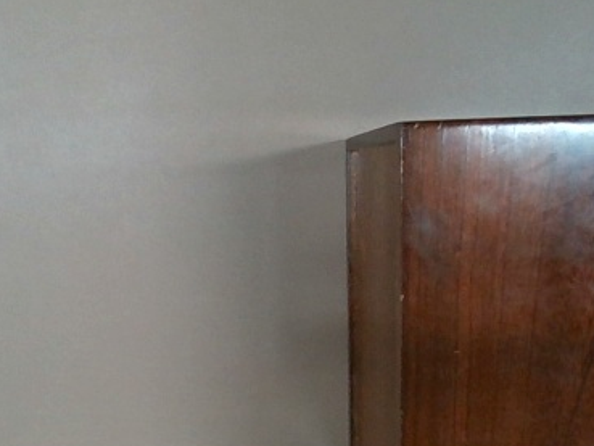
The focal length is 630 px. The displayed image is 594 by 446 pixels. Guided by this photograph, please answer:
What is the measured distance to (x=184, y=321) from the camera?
0.616 metres

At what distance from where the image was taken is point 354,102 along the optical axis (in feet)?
2.023

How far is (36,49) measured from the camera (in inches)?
23.03

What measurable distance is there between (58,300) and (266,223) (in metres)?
0.223

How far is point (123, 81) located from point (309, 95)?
7.06 inches

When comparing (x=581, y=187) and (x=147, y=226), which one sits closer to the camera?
(x=581, y=187)

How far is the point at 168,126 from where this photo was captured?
602 millimetres

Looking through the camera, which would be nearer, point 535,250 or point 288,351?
point 535,250

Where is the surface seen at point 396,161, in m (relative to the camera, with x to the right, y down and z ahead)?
(0.064, -0.039, 0.424)

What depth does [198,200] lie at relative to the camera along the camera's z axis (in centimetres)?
61.0

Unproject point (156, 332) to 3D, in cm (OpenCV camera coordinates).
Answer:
(-14.2, 11.1, 61.4)

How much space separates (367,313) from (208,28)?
305 mm

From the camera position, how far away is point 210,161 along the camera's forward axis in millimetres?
608

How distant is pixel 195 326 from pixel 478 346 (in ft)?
0.968

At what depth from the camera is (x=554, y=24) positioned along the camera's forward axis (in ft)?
2.065

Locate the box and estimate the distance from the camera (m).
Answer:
(561, 359), 0.431 m

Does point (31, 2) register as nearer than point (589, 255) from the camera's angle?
No

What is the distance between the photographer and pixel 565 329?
0.429m
